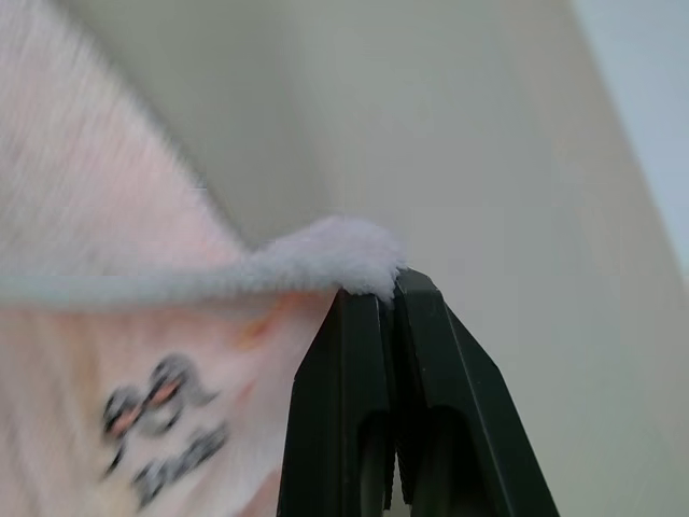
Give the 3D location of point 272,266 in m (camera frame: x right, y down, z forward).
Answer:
(-0.013, 0.002, 0.086)

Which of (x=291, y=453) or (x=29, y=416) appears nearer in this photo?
(x=291, y=453)

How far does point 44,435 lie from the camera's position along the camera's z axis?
117mm

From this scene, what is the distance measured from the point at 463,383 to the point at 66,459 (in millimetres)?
117

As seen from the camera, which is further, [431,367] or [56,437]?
[56,437]

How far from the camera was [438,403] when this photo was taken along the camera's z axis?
5.9 centimetres

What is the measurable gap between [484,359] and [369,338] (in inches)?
0.74

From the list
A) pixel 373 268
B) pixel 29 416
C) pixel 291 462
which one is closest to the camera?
pixel 291 462

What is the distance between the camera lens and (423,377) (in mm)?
62

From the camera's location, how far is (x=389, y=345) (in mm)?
74

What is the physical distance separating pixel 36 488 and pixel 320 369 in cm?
10.6

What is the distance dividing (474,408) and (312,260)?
3.7 centimetres

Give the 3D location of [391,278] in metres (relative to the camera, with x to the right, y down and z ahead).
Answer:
(0.010, 0.004, 0.079)

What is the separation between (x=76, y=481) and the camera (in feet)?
0.39

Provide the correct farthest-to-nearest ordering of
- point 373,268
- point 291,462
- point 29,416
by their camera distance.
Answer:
point 29,416
point 373,268
point 291,462

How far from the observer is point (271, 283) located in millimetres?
87

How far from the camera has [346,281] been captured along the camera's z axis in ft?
0.25

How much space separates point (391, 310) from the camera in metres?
0.08

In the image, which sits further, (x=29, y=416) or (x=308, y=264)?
(x=29, y=416)

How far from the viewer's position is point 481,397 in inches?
2.45

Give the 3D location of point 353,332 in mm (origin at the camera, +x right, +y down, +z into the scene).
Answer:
(2, 12, 69)
